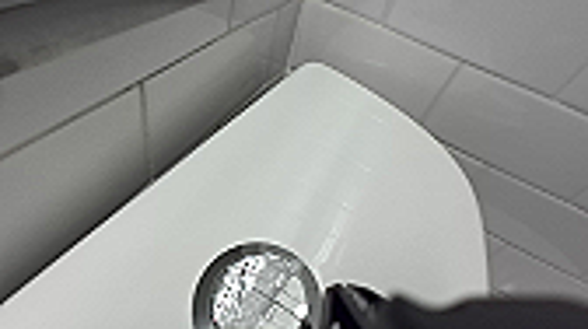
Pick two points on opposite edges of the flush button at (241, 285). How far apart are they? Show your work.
True size ≈ 6.0 cm
Opposite edges: (197, 285), (316, 285)
Size in pixels = 316 - 197 = 119 px
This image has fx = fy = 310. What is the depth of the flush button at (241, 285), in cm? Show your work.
Depth = focal length * true size / size in pixels = 310 * 6.0 / 119 = 15.6 cm
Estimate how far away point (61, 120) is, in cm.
13.5
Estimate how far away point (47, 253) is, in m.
0.163
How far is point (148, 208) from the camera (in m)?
0.178
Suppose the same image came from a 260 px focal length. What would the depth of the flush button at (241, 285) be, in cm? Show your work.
Depth = focal length * true size / size in pixels = 260 * 6.0 / 119 = 13.1 cm
